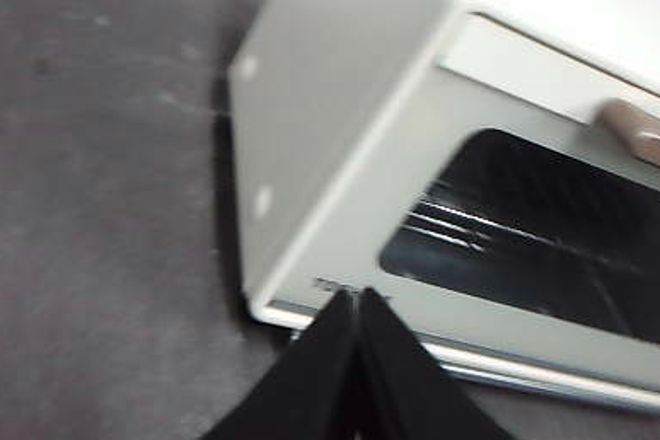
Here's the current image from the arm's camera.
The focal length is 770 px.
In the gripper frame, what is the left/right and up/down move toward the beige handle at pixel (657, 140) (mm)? Right: 111 mm / down: 37 mm.
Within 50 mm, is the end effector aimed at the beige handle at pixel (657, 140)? No.
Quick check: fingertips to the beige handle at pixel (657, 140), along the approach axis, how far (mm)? 165 mm.
